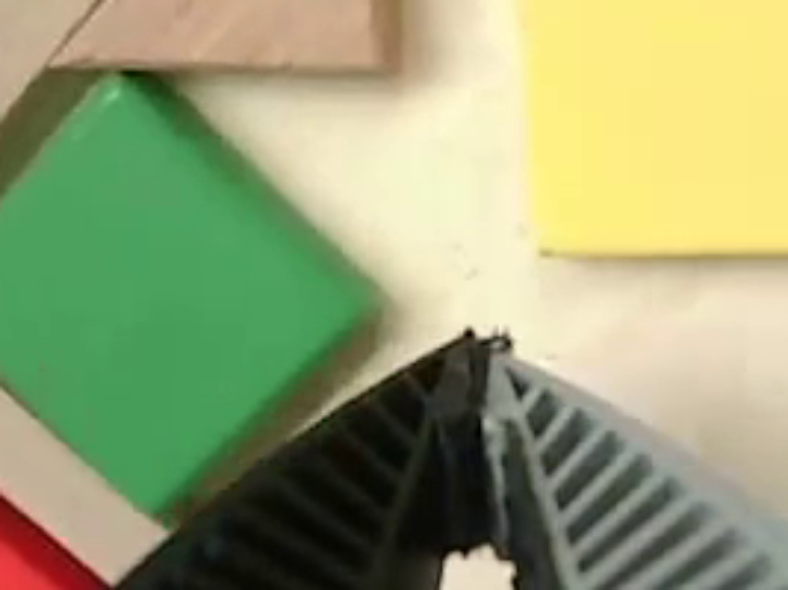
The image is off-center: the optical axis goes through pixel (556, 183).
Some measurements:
(1) Relative to the camera, where is the green square? Axes are x forward, y right, z up; units are cm.
Solution: (14.1, -4.3, -1.2)
